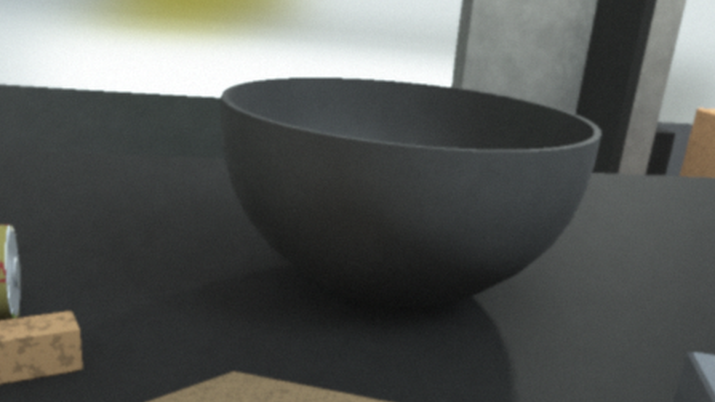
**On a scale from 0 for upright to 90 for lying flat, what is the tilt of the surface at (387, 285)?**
approximately 44°

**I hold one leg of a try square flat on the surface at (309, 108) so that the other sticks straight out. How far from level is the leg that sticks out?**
approximately 4°

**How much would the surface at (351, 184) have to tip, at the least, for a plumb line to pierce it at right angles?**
approximately 85°

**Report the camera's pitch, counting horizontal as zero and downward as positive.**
approximately 17°

